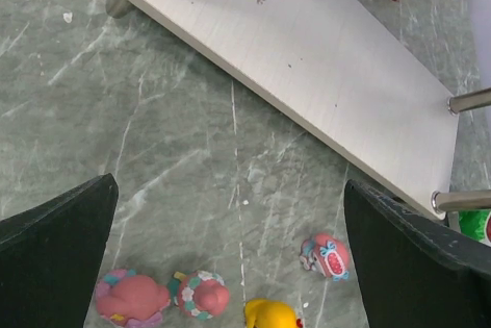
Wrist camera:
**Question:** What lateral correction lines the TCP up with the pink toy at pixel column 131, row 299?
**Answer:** Left by 8.1 cm

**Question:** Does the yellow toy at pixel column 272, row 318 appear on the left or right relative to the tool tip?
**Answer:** Right

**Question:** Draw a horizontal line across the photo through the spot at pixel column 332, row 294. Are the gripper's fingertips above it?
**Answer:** Yes

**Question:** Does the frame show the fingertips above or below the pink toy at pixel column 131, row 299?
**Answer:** Above

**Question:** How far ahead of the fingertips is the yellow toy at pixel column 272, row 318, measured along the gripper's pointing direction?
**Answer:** 3.4 cm

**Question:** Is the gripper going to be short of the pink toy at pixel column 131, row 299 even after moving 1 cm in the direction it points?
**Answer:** Yes

